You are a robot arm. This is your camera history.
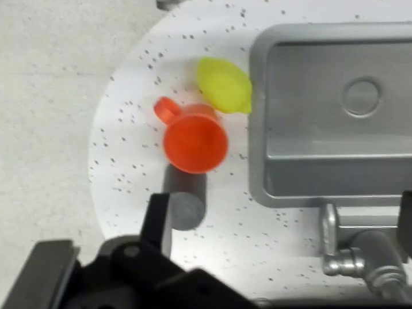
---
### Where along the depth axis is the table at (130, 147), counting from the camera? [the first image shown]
The range from the camera to the table at (130, 147) is 41.5 centimetres.

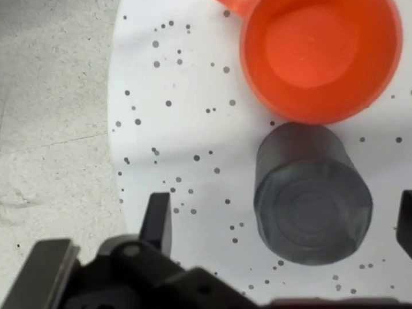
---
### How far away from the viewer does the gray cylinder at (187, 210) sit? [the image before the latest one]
The camera sees the gray cylinder at (187, 210) at a depth of 37.1 centimetres.

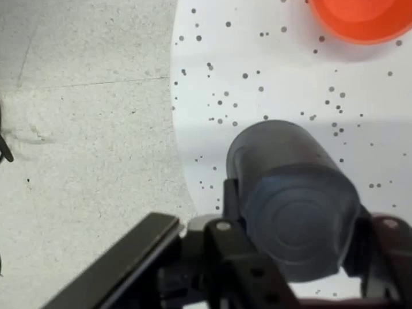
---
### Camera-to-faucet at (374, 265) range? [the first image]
The range from the camera to the faucet at (374, 265) is 39.1 centimetres.

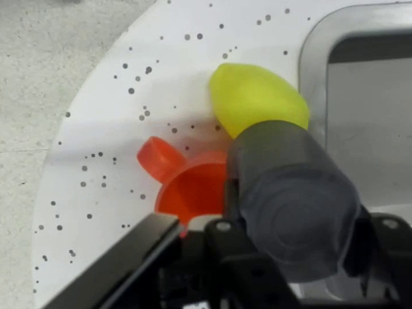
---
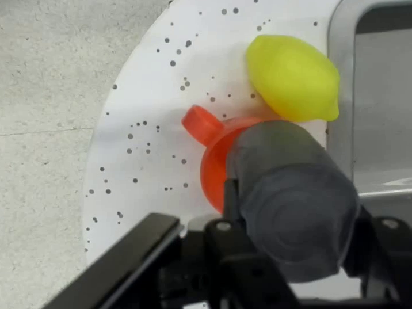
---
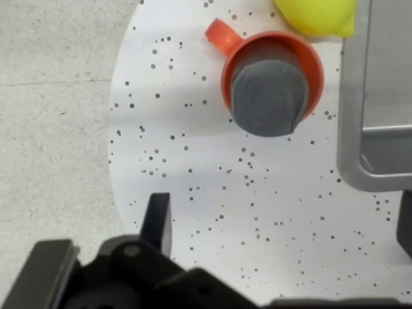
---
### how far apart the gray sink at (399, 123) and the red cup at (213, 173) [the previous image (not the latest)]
The estimated distance from the red cup at (213, 173) to the gray sink at (399, 123) is 17.5 centimetres.

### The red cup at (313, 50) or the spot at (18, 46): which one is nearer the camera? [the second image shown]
In the comparison between the red cup at (313, 50) and the spot at (18, 46), the closer to the camera is the red cup at (313, 50).

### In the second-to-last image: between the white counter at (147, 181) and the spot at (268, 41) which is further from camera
Of the white counter at (147, 181) and the spot at (268, 41), the one sitting further away is the white counter at (147, 181).

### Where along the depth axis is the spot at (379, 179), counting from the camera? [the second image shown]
The spot at (379, 179) appears at a camera distance of 20.4 centimetres.

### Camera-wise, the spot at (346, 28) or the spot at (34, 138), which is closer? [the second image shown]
Out of the spot at (346, 28) and the spot at (34, 138), closest to the camera is the spot at (346, 28).

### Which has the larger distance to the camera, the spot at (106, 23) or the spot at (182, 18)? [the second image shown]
Comparing the spot at (182, 18) and the spot at (106, 23), the more distant object is the spot at (106, 23).

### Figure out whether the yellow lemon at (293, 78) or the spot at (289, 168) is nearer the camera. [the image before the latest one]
Of the spot at (289, 168) and the yellow lemon at (293, 78), nearest the camera position is the spot at (289, 168).

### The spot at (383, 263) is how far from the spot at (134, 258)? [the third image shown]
Taking depth into account, the spot at (134, 258) and the spot at (383, 263) are 6.4 centimetres apart.

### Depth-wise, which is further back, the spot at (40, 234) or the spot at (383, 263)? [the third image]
Out of the spot at (40, 234) and the spot at (383, 263), the one further from the camera is the spot at (40, 234).

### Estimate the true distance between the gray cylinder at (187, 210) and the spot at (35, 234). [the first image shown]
As the crow flies, the gray cylinder at (187, 210) to the spot at (35, 234) is 92.0 centimetres.

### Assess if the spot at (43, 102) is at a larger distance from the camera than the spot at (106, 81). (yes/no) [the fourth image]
yes

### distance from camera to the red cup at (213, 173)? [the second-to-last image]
The distance between the lens and the red cup at (213, 173) is 22.6 centimetres.

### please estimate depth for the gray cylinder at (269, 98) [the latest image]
The gray cylinder at (269, 98) appears at a camera distance of 21.1 centimetres.

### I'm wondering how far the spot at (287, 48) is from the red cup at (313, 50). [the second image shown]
The estimated distance from the spot at (287, 48) to the red cup at (313, 50) is 1.2 centimetres.

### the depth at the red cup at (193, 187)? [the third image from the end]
From the lens, the red cup at (193, 187) is about 20.6 centimetres away.

